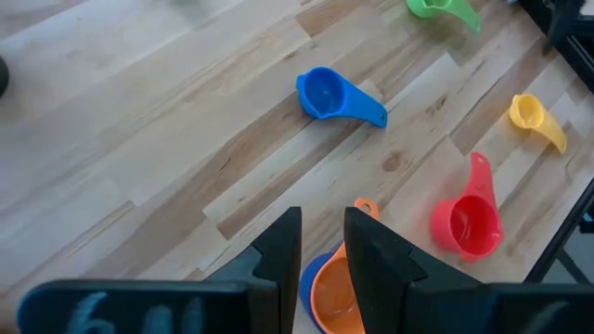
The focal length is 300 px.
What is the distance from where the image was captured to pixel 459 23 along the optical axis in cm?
48.2

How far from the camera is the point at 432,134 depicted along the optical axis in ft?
1.40

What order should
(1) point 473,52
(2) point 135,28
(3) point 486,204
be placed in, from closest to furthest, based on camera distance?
(2) point 135,28 → (3) point 486,204 → (1) point 473,52

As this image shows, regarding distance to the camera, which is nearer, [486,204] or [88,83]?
[88,83]

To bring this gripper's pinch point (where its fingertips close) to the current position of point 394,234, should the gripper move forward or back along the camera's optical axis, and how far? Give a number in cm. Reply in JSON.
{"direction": "back", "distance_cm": 2.8}

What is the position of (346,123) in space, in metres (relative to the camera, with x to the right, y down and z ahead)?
(0.062, -0.060, 0.395)

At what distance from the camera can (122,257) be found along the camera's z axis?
302 millimetres

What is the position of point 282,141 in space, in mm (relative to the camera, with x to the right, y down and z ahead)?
(-20, -34, 368)

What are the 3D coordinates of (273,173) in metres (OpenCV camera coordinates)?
(-0.031, 0.004, 0.358)

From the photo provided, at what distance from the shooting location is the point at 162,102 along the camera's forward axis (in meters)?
0.34

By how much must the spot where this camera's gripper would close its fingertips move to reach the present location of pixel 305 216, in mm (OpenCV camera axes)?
(-2, 37, 249)

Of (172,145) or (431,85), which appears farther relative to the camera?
(431,85)

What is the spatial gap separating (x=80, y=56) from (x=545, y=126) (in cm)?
63.6

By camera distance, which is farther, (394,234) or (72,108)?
(72,108)

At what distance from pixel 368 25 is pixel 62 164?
418 mm

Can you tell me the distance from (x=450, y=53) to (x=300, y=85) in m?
0.27

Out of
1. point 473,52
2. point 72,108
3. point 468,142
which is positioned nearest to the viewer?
point 72,108

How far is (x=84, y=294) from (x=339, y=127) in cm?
37.1

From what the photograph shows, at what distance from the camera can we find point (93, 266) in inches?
11.59

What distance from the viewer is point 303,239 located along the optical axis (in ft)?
1.16

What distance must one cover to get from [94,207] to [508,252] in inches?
20.72

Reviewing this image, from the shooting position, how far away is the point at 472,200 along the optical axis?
0.38 meters

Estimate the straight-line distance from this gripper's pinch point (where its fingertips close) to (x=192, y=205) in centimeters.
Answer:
25.4

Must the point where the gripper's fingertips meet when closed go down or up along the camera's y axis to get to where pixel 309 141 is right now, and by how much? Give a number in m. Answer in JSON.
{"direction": "up", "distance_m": 0.054}

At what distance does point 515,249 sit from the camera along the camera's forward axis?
42.8 cm

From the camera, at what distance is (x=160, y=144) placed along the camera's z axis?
331 mm
